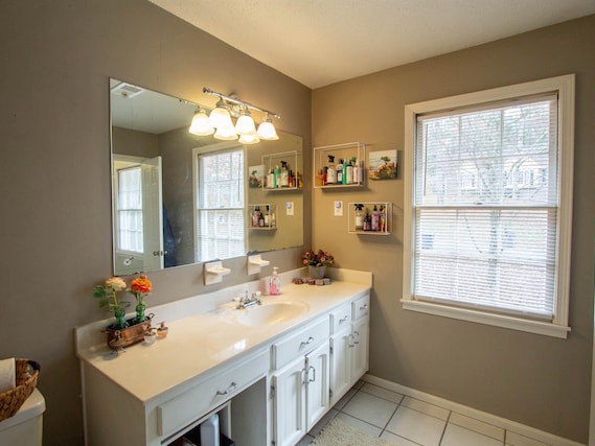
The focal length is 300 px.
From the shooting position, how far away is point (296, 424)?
1.63 meters

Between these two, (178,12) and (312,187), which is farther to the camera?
(312,187)

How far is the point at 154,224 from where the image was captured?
1579mm

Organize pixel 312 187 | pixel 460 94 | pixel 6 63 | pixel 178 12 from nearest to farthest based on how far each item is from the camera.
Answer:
1. pixel 6 63
2. pixel 178 12
3. pixel 460 94
4. pixel 312 187

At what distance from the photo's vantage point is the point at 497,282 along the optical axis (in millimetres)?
1986

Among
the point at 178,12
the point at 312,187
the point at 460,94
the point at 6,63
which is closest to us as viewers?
the point at 6,63

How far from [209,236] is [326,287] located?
1003 millimetres

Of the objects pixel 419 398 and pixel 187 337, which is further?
pixel 419 398

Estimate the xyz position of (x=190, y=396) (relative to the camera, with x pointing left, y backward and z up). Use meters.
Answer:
(0.39, -1.10, -0.64)

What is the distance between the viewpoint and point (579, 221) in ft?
5.65

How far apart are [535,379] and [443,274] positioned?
792 mm

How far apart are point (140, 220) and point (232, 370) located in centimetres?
86

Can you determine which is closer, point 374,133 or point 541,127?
point 541,127

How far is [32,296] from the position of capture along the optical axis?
1.17 metres

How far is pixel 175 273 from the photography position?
1.63 m

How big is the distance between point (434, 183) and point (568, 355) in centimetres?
128

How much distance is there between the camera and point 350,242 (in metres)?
2.53

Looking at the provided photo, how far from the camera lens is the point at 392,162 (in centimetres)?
227

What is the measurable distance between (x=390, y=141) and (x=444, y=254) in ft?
3.02

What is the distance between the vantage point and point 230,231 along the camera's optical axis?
6.50 feet

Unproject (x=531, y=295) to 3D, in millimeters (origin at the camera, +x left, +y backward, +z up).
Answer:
(-1447, -1882, -446)

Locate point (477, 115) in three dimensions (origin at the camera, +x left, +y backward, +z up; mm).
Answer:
(-1188, -2007, 712)

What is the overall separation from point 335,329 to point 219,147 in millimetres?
1393
